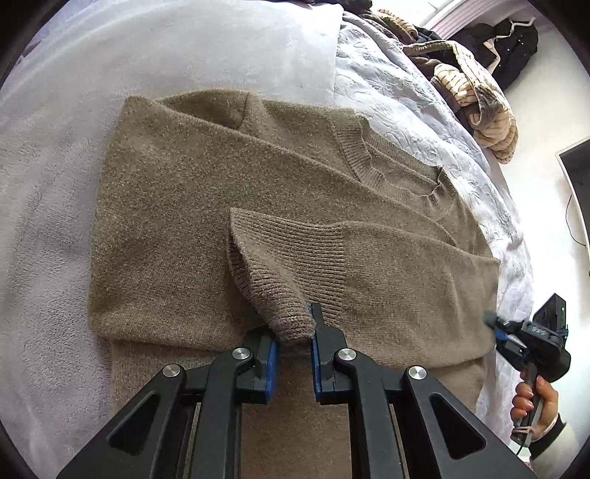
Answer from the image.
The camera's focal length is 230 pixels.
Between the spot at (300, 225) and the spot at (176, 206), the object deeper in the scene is the spot at (300, 225).
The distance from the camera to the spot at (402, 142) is 21.4 cm.
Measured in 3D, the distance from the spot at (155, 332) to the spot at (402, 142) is 27.5 cm.
